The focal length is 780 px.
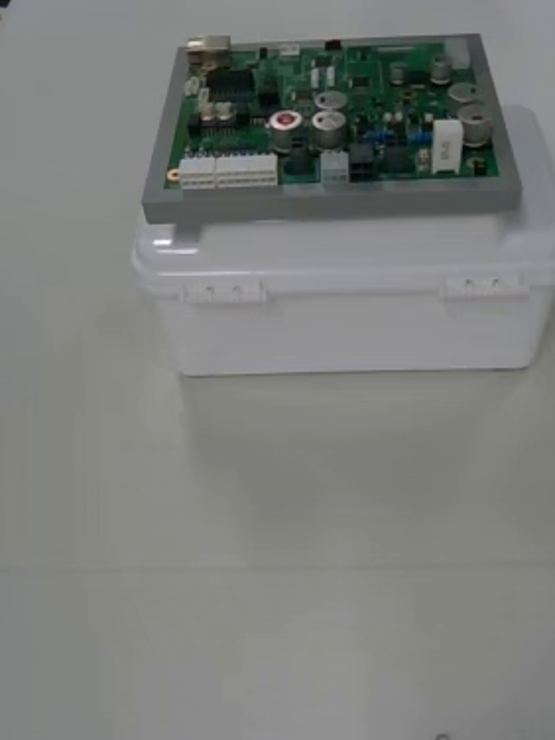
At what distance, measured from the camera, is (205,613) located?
40.9cm

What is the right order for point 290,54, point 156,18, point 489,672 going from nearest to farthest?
1. point 489,672
2. point 290,54
3. point 156,18

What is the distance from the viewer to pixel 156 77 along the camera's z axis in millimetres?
787

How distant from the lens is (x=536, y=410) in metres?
0.479

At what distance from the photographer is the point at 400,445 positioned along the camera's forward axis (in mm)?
469

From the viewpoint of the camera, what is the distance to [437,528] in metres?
0.430

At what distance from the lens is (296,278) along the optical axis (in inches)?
16.70

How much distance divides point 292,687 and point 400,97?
32.6 centimetres

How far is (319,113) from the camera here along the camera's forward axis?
433 mm

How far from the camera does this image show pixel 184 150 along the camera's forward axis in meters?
0.433

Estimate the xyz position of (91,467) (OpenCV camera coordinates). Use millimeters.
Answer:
(-113, 60, 478)

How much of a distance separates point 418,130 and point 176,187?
0.437ft

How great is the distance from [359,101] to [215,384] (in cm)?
19.8

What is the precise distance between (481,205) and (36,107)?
0.530 meters

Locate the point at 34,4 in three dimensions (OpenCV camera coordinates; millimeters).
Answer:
(-275, -416, 918)

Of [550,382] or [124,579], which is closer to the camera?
[124,579]

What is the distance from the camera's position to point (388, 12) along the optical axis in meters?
0.844

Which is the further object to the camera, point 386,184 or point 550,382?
point 550,382

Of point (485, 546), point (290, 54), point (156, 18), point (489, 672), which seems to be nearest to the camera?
point (489, 672)

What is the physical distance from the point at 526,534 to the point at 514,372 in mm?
120

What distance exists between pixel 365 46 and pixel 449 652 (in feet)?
1.162

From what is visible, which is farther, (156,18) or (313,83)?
(156,18)

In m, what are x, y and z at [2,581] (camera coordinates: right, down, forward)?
(-0.151, 0.118, 0.433)
